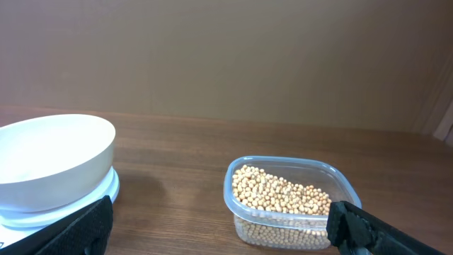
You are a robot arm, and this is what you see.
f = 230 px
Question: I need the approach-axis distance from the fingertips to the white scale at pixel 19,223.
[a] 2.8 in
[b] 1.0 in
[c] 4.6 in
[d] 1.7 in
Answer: c

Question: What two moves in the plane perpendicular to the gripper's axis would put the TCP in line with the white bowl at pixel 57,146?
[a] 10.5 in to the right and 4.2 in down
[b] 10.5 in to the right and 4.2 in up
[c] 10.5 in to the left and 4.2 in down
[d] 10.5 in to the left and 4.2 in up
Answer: c

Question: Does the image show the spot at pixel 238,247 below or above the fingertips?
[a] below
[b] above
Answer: a

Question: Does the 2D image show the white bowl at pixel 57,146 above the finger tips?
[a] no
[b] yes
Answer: b

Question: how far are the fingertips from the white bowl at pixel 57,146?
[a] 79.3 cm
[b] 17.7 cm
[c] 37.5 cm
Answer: c

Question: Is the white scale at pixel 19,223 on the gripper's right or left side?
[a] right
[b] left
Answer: b

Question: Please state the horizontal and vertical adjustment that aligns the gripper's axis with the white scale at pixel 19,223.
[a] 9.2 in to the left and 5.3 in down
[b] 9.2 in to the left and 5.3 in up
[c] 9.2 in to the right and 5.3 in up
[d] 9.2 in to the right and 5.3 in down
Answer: a

